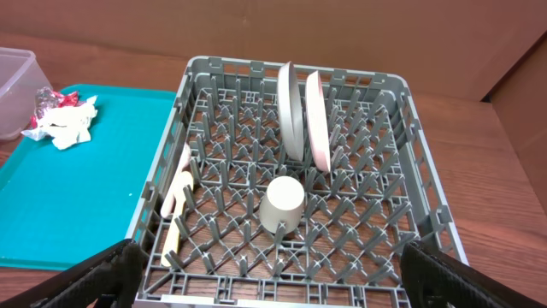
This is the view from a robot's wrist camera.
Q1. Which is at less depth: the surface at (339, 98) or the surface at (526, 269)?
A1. the surface at (526, 269)

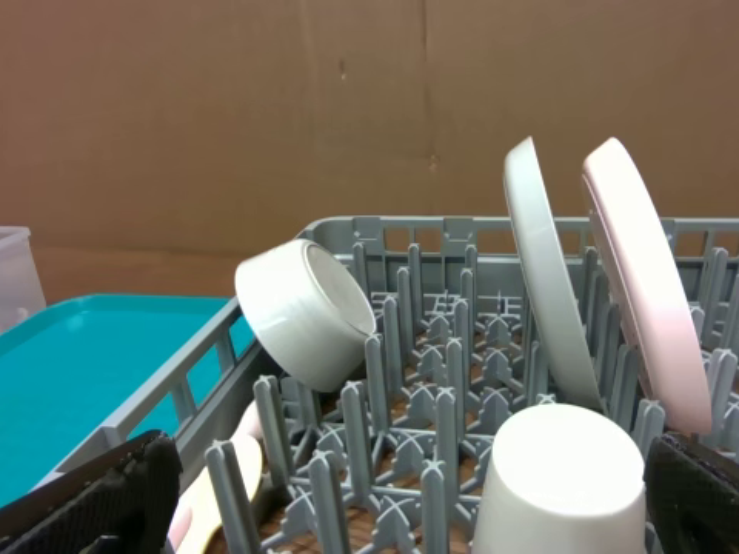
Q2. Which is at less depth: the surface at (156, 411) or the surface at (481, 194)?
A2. the surface at (156, 411)

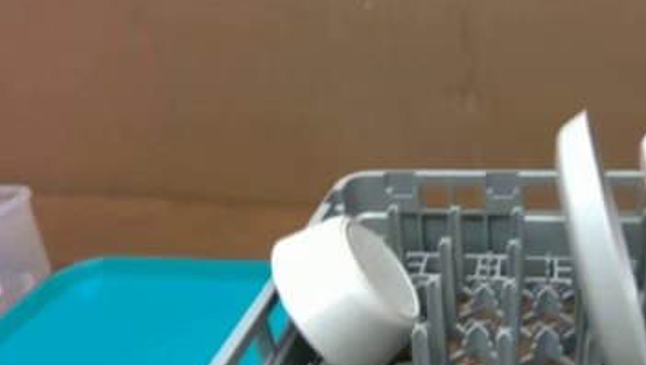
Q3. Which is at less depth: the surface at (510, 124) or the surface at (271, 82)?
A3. the surface at (510, 124)

